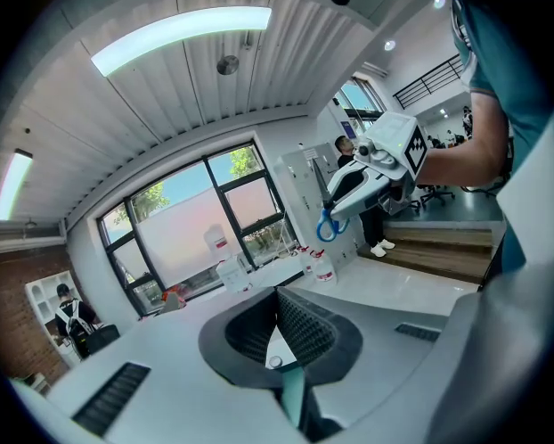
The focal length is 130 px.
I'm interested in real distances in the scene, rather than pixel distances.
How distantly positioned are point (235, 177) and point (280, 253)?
1.80 meters

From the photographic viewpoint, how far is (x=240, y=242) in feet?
8.32

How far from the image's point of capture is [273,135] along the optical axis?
8.079ft

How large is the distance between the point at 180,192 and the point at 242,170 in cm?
132.2

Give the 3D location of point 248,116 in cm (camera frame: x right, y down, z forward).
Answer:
(-55.9, -205.2, 218.7)

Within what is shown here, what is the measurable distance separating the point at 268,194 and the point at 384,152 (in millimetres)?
2687

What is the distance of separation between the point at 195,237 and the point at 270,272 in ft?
5.15

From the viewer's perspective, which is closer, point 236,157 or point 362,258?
point 362,258

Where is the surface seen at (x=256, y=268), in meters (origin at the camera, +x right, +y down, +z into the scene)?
(-0.417, 0.937, 2.595)

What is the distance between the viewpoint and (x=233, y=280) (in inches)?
73.90

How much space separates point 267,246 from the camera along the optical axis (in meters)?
2.75

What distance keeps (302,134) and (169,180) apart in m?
2.96

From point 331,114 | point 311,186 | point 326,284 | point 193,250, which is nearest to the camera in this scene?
point 326,284

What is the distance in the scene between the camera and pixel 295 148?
2581 mm

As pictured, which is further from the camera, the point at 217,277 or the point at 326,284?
the point at 217,277

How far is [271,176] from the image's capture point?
2.69 m

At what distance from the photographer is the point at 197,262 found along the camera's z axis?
2353 mm

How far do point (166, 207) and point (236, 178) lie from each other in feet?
5.00

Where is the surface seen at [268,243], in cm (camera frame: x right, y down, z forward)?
(-17.4, 45.2, 275.4)

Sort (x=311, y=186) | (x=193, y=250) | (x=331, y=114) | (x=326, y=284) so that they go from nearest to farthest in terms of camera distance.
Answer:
1. (x=326, y=284)
2. (x=311, y=186)
3. (x=193, y=250)
4. (x=331, y=114)

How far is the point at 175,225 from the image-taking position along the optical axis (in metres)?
2.24

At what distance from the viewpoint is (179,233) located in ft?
7.42
